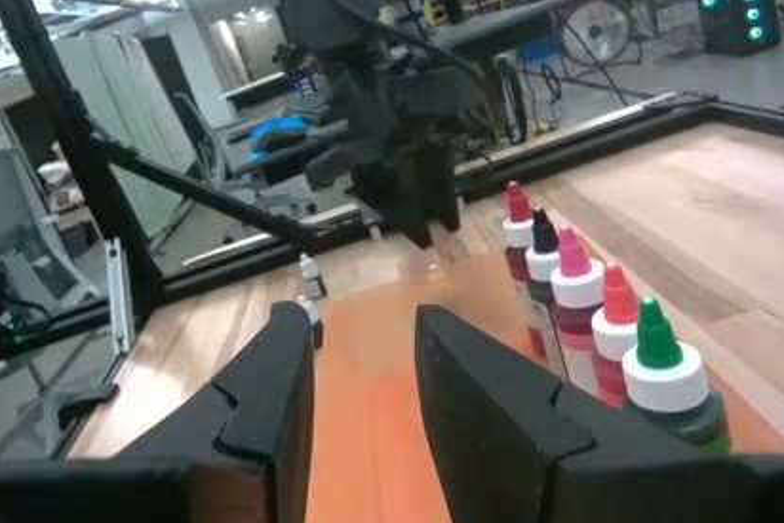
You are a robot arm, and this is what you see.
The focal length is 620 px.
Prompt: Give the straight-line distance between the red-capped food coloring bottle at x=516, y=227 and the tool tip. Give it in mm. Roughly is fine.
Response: 314

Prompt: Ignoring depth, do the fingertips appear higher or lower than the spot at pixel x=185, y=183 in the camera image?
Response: Lower.

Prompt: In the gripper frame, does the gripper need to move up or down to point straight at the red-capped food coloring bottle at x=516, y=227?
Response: down

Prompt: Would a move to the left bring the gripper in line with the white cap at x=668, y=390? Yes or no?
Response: No.

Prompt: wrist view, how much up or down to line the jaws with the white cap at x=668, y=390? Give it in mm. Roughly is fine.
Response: down by 79

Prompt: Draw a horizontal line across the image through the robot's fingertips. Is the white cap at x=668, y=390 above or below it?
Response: Below.

